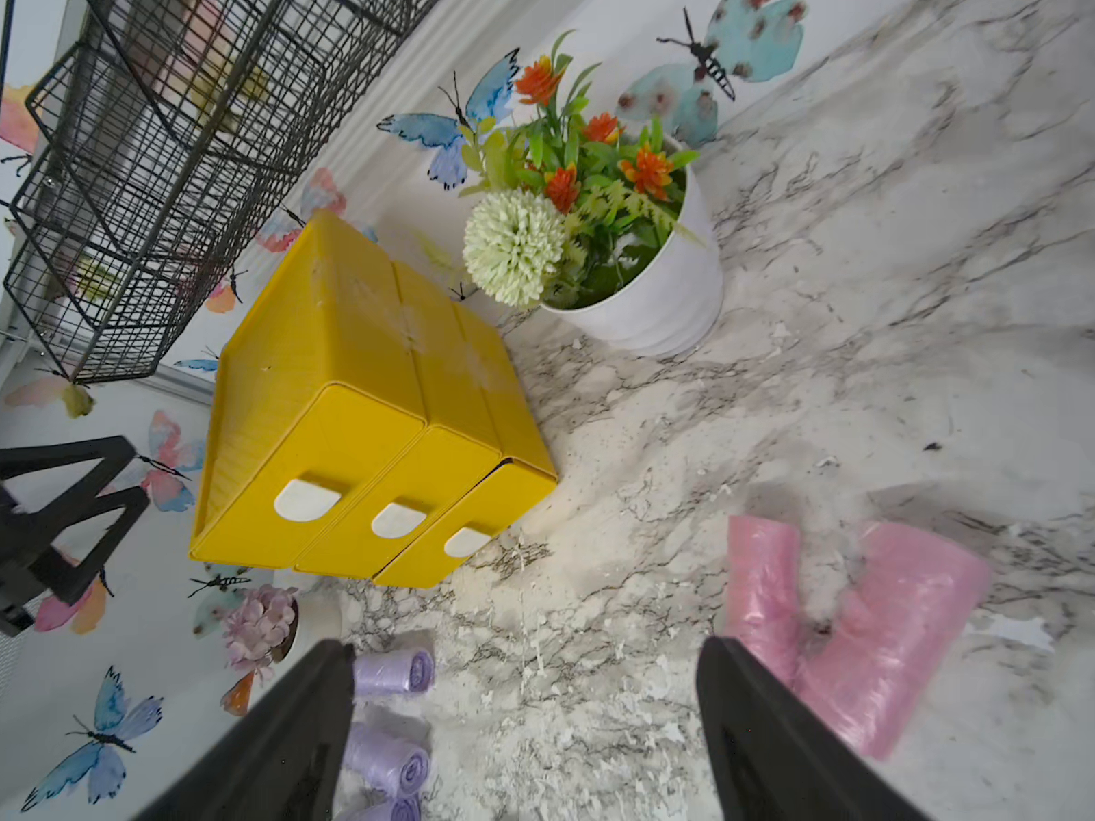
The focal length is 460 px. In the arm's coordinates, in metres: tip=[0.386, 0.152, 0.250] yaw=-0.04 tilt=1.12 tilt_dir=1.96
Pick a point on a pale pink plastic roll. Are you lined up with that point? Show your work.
Pale pink plastic roll: pixel (922, 585)
Where the gripper would land if lowered straight down: (792, 675)
Error right in the picture ≈ 0.067 m
Error up in the picture ≈ 0.036 m
Picture right, in the arm's axes = (cos(yaw), sin(yaw)) = (cos(-0.04), sin(-0.04)) = (0.999, -0.040)
Picture up, in the arm's axes = (-sin(yaw), cos(yaw)) = (0.040, 0.999)
Move = error right × picture right + error up × picture up = 0.067 × (0.999, -0.040) + 0.036 × (0.040, 0.999) = (0.068, 0.033) m
New position = tip + move = (0.386, 0.152) + (0.068, 0.033) = (0.454, 0.185) m
Distance to move = √(0.068² + 0.033²) = 0.076 m
Lined up (within 0.02 m)? 0.076 ≥ 0.02, so no
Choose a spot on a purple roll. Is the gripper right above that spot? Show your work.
Purple roll: pixel (389, 759)
Where the gripper would land if lowered straight down: (792, 675)
Error right in the picture ≈ -0.334 m
Error up in the picture ≈ -0.064 m
Picture right, in the arm's axes = (cos(yaw), sin(yaw)) = (cos(-0.04), sin(-0.04)) = (0.999, -0.040)
Picture up, in the arm's axes = (-sin(yaw), cos(yaw)) = (0.040, 0.999)
Move = error right × picture right + error up × picture up = -0.334 × (0.999, -0.040) + (-0.064) × (0.040, 0.999) = (-0.336, -0.051) m
New position = tip + move = (0.386, 0.152) + (-0.336, -0.051) = (0.050, 0.101) m
Distance to move = √((-0.336)² + (-0.051)²) = 0.340 m
Lined up (within 0.02 m)? 0.340 ≥ 0.02, so no
